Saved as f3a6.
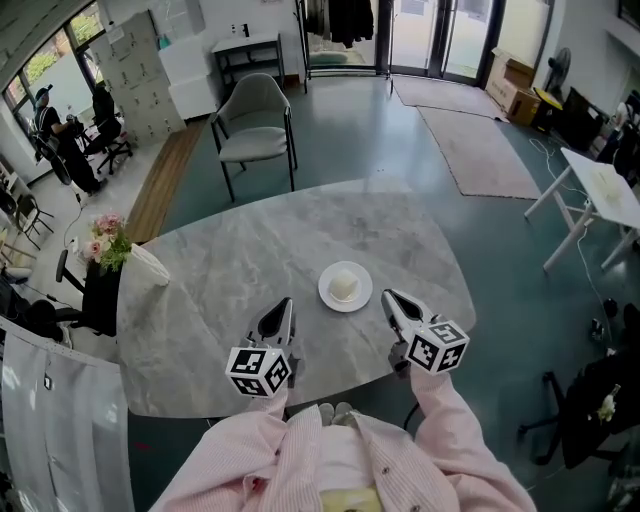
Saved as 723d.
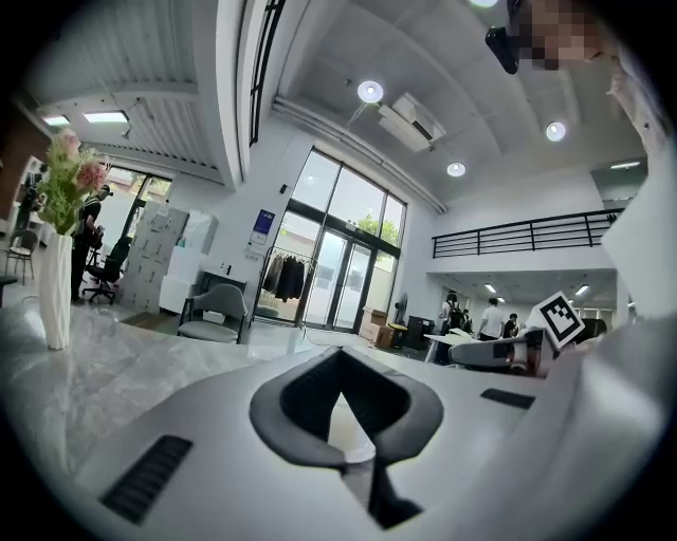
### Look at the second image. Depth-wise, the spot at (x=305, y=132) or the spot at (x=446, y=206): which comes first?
the spot at (x=305, y=132)

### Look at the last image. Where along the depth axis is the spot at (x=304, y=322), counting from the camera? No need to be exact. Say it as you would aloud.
eleven feet

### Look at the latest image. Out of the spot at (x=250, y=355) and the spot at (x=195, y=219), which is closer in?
the spot at (x=250, y=355)

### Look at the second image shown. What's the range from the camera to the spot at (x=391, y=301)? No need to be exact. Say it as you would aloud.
fifteen feet

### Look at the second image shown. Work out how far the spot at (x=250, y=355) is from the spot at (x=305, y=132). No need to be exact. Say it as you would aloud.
sixteen feet

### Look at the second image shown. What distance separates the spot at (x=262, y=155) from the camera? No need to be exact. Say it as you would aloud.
nine feet

